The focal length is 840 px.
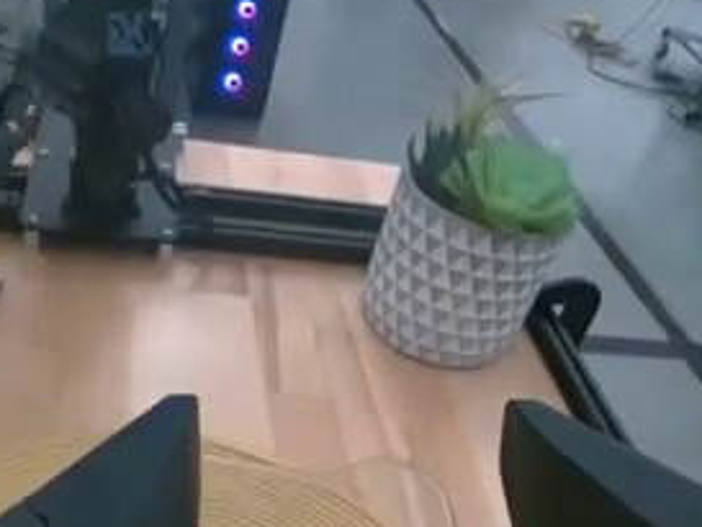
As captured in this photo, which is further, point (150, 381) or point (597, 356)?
point (597, 356)

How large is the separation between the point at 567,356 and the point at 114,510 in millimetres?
643

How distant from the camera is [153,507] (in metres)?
0.08

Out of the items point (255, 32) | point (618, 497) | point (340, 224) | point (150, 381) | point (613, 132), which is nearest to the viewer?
point (618, 497)

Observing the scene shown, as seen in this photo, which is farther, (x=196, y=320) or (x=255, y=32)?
(x=255, y=32)

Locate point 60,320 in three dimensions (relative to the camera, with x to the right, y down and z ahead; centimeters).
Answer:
(-21.1, 4.1, 58.1)

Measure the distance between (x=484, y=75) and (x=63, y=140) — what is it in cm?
322.6

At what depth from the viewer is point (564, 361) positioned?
67.8 centimetres

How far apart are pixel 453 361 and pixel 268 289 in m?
0.16

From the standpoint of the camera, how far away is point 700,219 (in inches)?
123.54

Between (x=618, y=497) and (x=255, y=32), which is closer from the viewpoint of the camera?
(x=618, y=497)

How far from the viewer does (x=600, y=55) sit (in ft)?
14.53

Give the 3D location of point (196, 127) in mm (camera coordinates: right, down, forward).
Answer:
(-502, -437, 2664)

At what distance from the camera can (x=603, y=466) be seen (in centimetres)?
8.7

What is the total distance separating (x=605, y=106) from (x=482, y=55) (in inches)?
23.53

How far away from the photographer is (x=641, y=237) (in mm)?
2900

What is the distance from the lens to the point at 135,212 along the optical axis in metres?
0.68

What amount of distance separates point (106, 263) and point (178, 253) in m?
0.06

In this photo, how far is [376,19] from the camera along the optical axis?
12.907 ft

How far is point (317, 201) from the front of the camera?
767 millimetres

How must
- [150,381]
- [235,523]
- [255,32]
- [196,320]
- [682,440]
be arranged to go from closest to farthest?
[235,523], [150,381], [196,320], [682,440], [255,32]

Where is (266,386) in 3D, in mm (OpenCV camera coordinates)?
(-61, 88, 584)

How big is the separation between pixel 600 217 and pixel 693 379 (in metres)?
0.81
